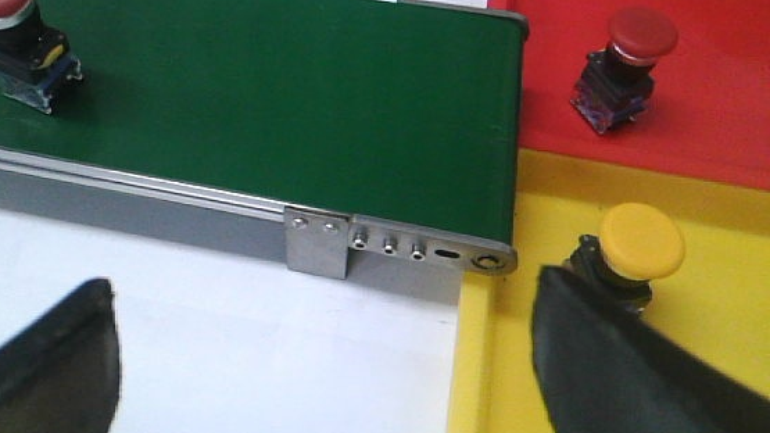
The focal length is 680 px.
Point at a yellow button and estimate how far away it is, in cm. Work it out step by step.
Location: (641, 243)
Endpoints: (600, 241), (683, 241)
Size in pixels = 683 − 600 = 83 px
Real size ≈ 3.7 cm
Distance from the camera = focal length × real size ÷ size in pixels = 680 × 3.7 ÷ 83 = 30.3 cm
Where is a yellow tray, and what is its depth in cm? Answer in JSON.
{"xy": [709, 307], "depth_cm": 37.2}
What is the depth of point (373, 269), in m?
0.386
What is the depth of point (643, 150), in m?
0.431
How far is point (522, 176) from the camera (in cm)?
40.9
